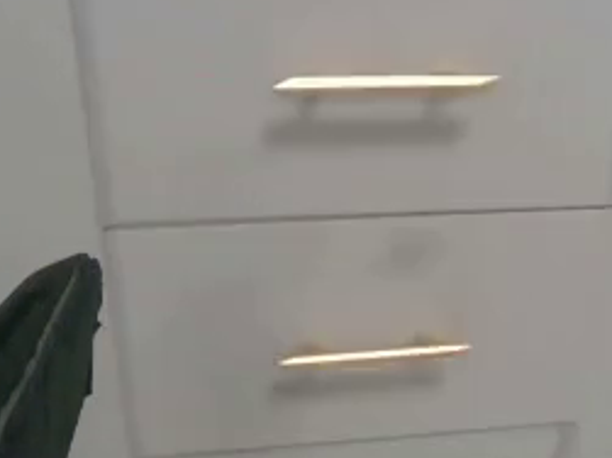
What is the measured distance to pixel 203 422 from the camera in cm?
69.9

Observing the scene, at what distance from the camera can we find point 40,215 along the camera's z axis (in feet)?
1.95

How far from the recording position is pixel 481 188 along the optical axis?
640 millimetres

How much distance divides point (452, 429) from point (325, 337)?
0.17 metres

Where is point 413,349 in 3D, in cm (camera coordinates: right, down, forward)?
(9.4, 10.6, 68.8)

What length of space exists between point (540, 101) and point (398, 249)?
16.0 centimetres

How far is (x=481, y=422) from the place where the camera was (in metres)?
0.75

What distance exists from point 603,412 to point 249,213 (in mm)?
416

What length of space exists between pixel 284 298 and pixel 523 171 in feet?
0.72

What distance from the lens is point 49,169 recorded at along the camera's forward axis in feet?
1.91

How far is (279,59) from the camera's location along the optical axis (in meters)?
0.57

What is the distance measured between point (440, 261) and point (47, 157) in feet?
1.03

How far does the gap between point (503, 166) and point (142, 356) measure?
13.09 inches

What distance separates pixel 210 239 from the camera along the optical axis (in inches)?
24.65

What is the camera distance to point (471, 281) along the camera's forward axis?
676 millimetres

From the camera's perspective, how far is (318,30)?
1.868ft

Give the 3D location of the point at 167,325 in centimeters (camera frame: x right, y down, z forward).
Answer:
(-11.3, 8.0, 65.3)

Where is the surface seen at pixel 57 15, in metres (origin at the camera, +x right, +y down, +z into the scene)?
(-0.161, -0.138, 0.542)
